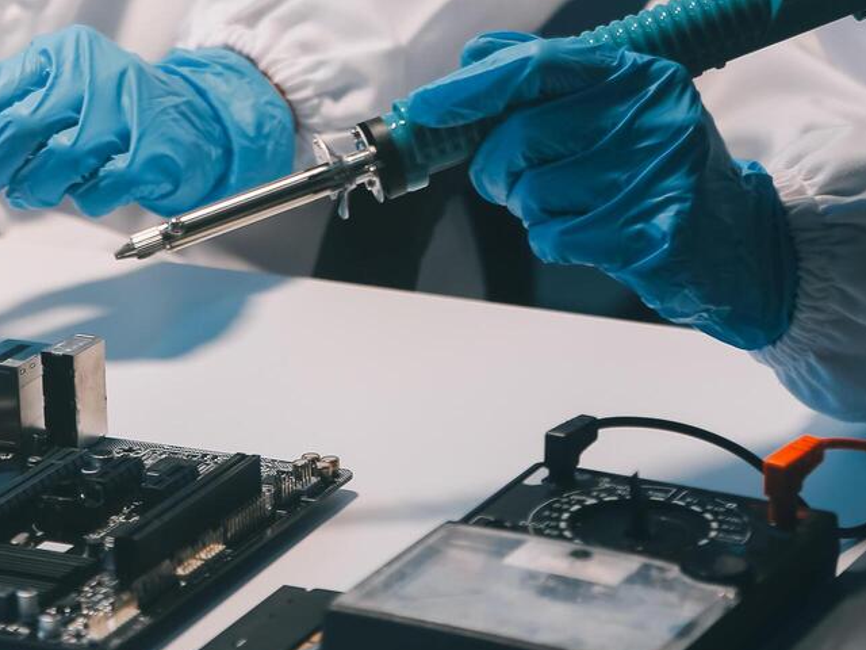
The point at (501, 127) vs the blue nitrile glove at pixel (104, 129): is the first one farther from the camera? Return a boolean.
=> False
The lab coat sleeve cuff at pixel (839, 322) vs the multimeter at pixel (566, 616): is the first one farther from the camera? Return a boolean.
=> True
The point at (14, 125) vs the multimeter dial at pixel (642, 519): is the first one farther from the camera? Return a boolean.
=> True
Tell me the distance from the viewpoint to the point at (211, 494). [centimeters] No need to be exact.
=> 87 cm.
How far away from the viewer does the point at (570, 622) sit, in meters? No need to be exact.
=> 0.76 m.
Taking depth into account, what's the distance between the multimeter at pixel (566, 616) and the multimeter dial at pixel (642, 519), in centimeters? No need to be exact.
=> 6 cm.
